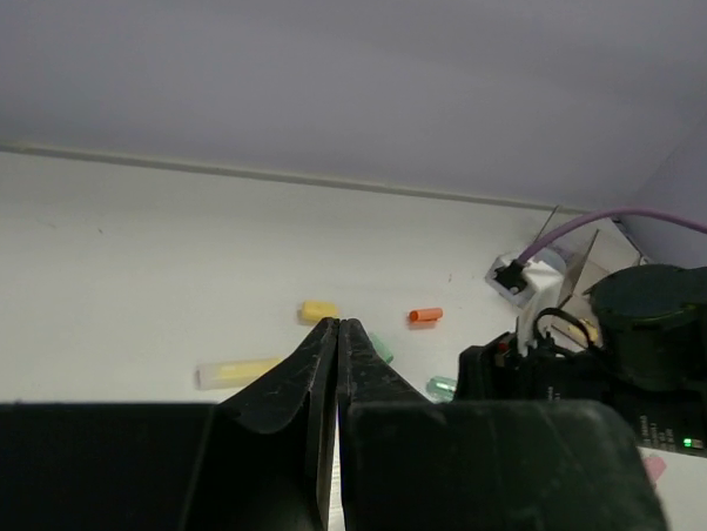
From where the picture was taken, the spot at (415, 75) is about 68.0cm away.
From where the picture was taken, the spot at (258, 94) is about 65.8cm away.
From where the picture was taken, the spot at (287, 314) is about 53.8cm away.
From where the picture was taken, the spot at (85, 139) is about 65.7cm away.
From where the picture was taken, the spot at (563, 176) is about 88.3cm away.
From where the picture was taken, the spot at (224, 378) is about 44.9cm away.
